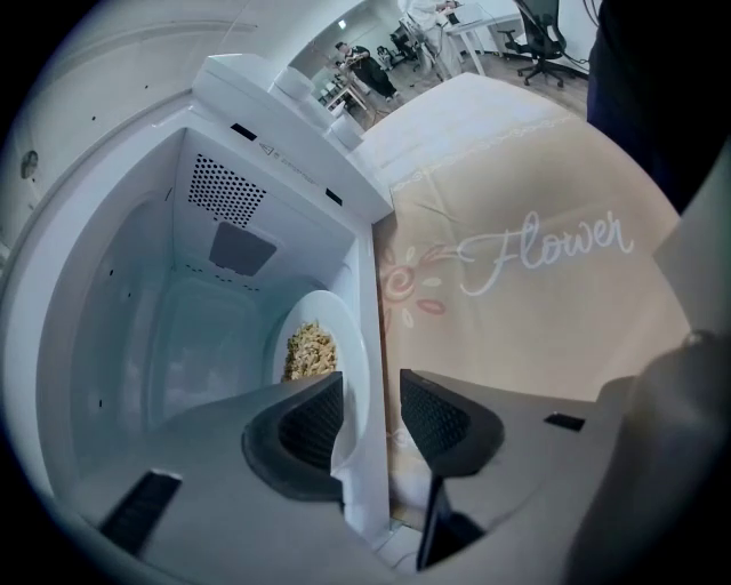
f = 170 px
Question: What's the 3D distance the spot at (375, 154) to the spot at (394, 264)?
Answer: Approx. 29.1 cm

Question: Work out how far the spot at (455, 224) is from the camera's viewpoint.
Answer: Approx. 16.2 cm

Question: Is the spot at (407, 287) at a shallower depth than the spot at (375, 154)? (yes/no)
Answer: Yes

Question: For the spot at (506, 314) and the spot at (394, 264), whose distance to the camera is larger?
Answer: The spot at (394, 264)

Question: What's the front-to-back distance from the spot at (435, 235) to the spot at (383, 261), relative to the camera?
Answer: Approx. 3.7 cm

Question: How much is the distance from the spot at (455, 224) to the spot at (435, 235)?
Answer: Approx. 2.4 cm

